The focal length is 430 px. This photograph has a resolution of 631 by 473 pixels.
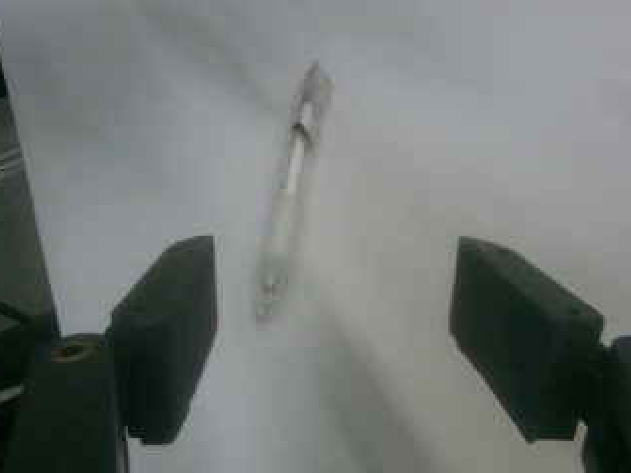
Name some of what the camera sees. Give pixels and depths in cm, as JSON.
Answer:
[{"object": "pen", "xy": [292, 202], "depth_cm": 18.0}]

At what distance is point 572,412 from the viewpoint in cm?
7.3

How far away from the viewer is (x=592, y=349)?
0.229 feet

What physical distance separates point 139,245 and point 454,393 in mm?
133

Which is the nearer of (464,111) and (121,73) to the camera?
(464,111)

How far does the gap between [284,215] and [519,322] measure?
111 mm

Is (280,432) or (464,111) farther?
(464,111)

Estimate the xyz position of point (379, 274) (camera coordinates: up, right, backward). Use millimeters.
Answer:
(-15, 25, -168)

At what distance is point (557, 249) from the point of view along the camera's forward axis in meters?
0.173

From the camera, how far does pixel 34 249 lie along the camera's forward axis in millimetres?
943

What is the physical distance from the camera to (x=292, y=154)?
0.194 m

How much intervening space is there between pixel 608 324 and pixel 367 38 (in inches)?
7.56

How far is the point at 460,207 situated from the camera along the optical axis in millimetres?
185

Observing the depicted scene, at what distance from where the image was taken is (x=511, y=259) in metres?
0.090

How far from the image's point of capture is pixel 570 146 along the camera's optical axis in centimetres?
20.4

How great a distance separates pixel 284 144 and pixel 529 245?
11.6cm

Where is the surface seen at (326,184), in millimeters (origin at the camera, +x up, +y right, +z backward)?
(23, 5, -193)

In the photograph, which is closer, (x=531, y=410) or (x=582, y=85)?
(x=531, y=410)
